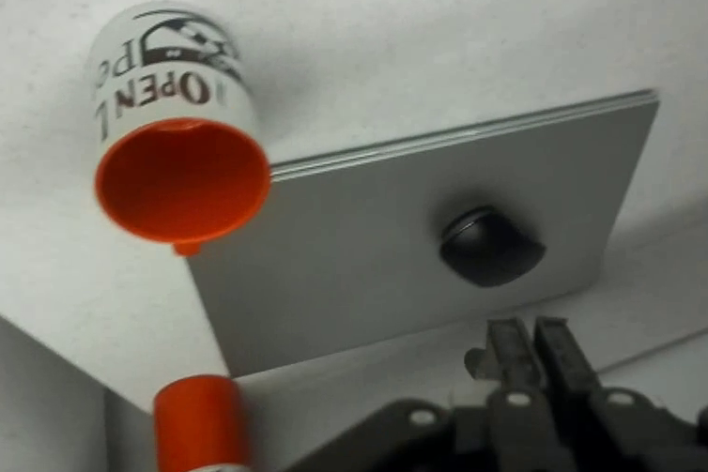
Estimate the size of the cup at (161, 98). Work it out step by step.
Physical size ≈ 12.7 cm
Endpoints: (137, 6), (199, 244)
Size in the image = √((199 − 137)² + (244 − 6)²) = 246 px
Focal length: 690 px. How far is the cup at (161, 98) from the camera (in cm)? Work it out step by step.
Depth = focal length × physical size / size in the image = 690 × 12.7 / 246 = 35.6 cm
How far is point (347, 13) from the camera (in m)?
0.401
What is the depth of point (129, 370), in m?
0.609
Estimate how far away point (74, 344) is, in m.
0.561
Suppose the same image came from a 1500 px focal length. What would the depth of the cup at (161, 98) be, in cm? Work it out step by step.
Depth = focal length × physical size / size in the image = 1500 × 12.7 / 246 = 77.4 cm
